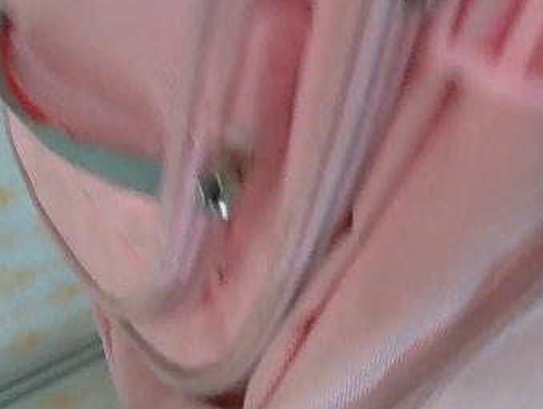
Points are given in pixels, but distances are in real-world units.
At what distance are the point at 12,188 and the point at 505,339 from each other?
627 mm

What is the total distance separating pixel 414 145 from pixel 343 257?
2.9 cm

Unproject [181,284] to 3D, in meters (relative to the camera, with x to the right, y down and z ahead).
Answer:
(-0.023, 0.021, 0.166)

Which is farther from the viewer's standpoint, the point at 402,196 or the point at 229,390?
the point at 229,390

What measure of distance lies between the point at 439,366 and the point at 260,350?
4.3 cm

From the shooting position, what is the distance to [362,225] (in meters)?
0.128

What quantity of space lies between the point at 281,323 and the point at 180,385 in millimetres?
48

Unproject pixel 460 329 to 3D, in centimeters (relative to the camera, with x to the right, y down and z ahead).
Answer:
(3.9, 2.6, 12.6)

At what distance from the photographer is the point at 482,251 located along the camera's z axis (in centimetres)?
11.8

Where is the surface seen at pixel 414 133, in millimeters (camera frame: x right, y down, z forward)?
(27, -14, 119)

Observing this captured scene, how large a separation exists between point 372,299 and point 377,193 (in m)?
0.023

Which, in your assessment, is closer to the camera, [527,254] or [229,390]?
[527,254]

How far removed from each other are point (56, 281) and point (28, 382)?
18.7 centimetres

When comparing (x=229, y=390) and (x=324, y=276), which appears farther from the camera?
(x=229, y=390)

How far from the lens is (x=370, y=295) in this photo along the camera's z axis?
0.130 metres

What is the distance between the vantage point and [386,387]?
13.2 centimetres

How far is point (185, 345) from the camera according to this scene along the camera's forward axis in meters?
0.170

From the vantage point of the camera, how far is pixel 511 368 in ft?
0.467

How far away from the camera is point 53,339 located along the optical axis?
2.986ft

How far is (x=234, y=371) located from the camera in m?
0.157

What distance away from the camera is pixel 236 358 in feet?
0.509
